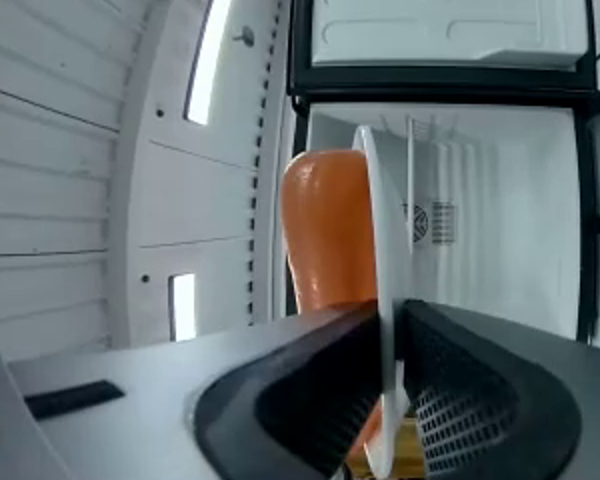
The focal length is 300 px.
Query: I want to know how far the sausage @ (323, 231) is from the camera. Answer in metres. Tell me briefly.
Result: The distance between the lens and the sausage @ (323, 231) is 0.12 metres.
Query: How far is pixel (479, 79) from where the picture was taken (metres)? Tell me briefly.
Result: In this image, the depth of pixel (479, 79) is roughly 0.30 metres.
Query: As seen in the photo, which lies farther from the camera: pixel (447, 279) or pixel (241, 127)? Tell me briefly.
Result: Of pixel (447, 279) and pixel (241, 127), the more remote from the camera is pixel (241, 127).
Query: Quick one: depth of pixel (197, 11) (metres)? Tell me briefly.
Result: From where the picture was taken, pixel (197, 11) is about 2.10 metres away.
